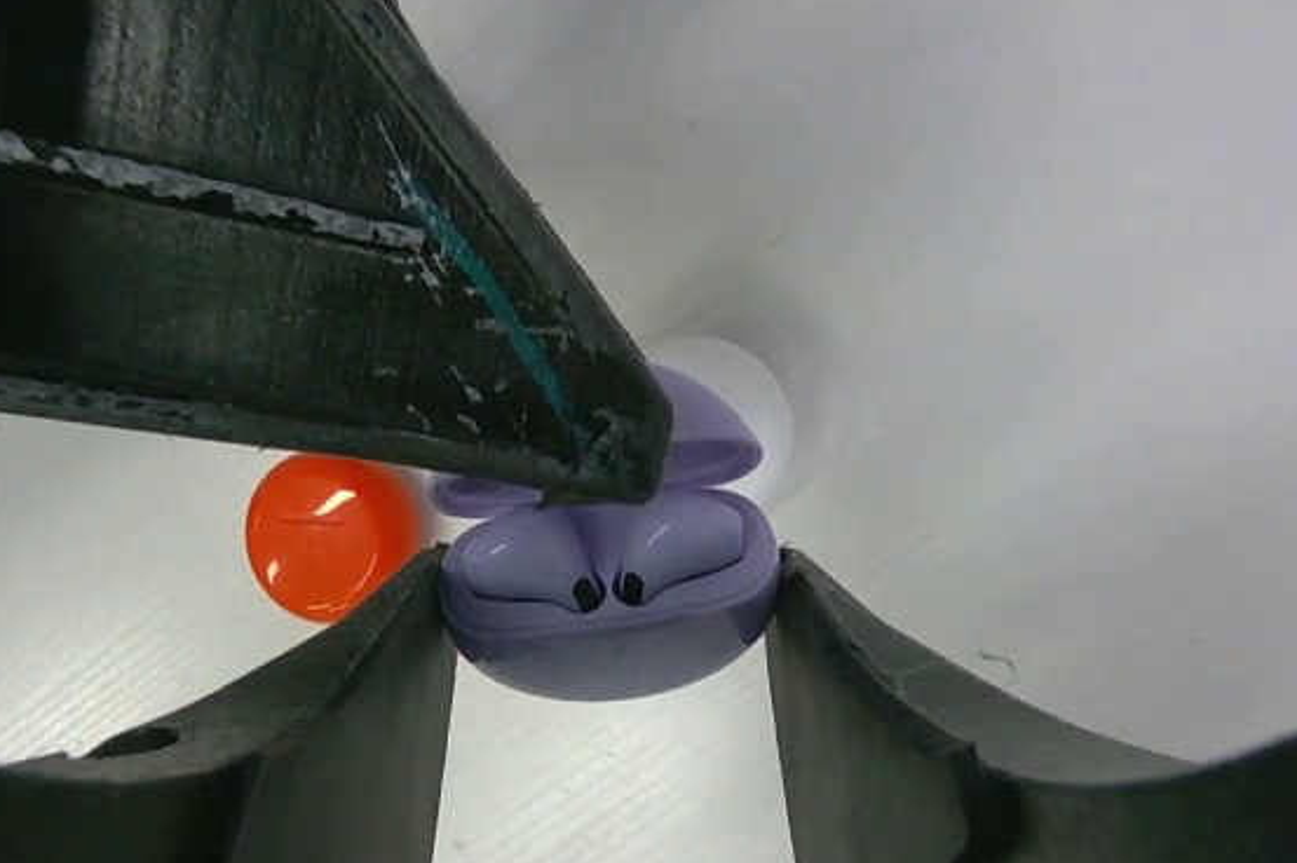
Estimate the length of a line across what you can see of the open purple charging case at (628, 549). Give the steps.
True size ≈ 4.3 cm
Endpoints: (458, 644), (731, 492)
Size in pixels = √((731 − 458)² + (644 − 492)²) = 312 px
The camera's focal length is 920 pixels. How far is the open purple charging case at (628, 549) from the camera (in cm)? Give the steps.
Depth = focal length × true size / size in pixels = 920 × 4.3 / 312 = 12.7 cm
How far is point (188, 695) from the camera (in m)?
0.279
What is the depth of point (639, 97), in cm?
24.3
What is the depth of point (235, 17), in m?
0.084
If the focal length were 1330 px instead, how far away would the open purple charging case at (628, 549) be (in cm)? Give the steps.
Depth = focal length × true size / size in pixels = 1330 × 4.3 / 312 = 18.3 cm
